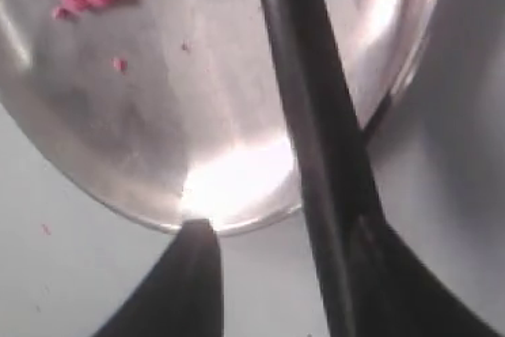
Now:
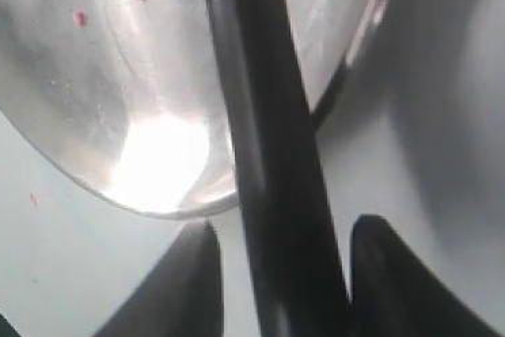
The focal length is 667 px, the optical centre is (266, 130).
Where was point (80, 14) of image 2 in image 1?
[122, 61]
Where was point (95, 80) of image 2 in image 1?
[132, 120]
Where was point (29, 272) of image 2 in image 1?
[32, 302]
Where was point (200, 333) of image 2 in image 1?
on the gripper
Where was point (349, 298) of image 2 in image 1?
on the gripper
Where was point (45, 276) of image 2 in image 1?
[51, 305]
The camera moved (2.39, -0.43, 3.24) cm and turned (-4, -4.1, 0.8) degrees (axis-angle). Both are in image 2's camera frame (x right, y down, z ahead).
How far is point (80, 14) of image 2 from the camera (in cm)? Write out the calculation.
Same point in image 1: (122, 61)
Lens distortion: small
With the camera's turn undone = (122, 61) rotated by (4, 4.1, -0.8) degrees = (169, 16)
Parallax in x = 169 − 80 = 89 px
Pixels from centre = 169 − 266 = -97 px
Depth = (focal length × move right − pixels from centre × move ahead) ÷ parallax = (667 × 2.39 − (-97) × 3.24) ÷ 89 = (1594.13 − (-314.28)) ÷ 89 = 1908.41 ÷ 89 = 21.4 cm
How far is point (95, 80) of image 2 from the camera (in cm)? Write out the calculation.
Same point in image 1: (132, 120)
Lens distortion: small
With the camera's turn undone = (132, 120) rotated by (4, 4.1, -0.8) degrees = (180, 75)
Parallax in x = 180 − 95 = 85 px
Pixels from centre = 180 − 266 = -86 px
Depth = (focal length × move right − pixels from centre × move ahead) ÷ parallax = (667 × 2.39 − (-86) × 3.24) ÷ 85 = (1594.13 − (-278.64)) ÷ 85 = 1872.77 ÷ 85 = 22.0 cm
